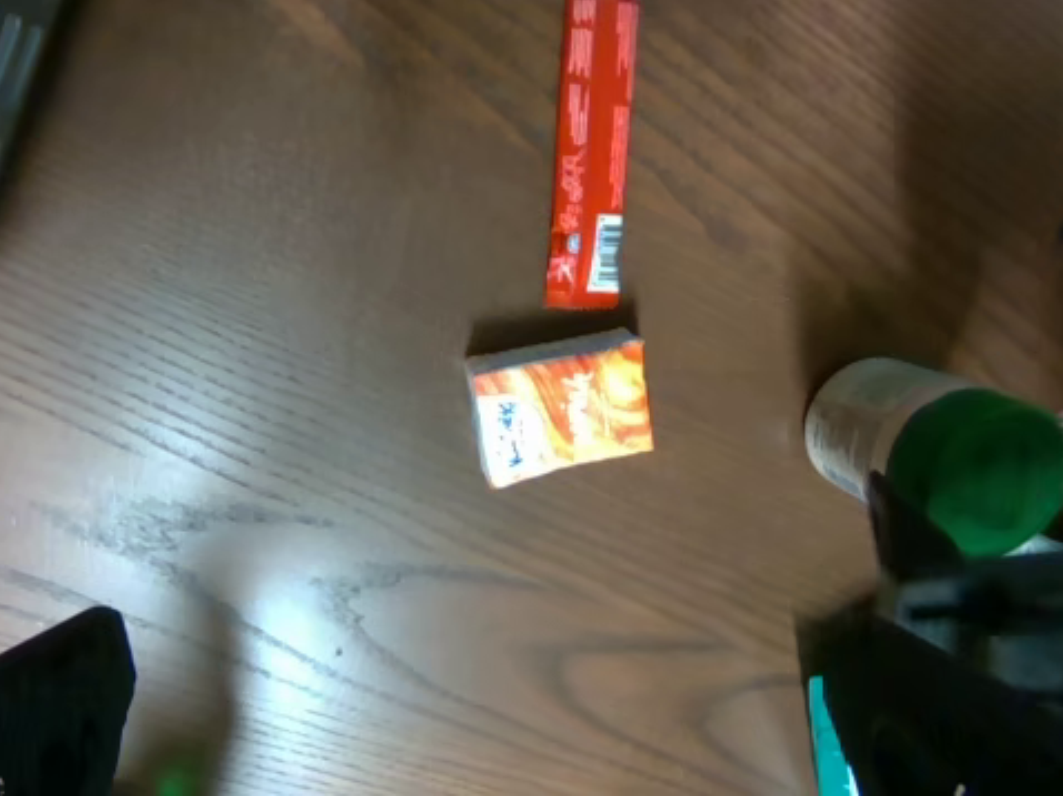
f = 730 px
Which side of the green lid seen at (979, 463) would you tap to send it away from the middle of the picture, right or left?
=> Left.
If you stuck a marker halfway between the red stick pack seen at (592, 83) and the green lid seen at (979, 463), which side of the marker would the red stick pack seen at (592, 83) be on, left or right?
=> Left.
